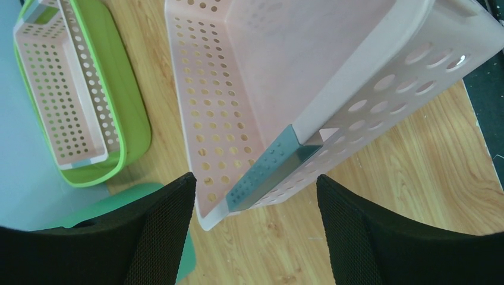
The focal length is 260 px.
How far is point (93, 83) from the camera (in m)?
0.432
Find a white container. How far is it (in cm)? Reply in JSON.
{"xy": [305, 73], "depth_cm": 21.5}
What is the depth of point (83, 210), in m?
0.422
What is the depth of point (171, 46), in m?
0.296
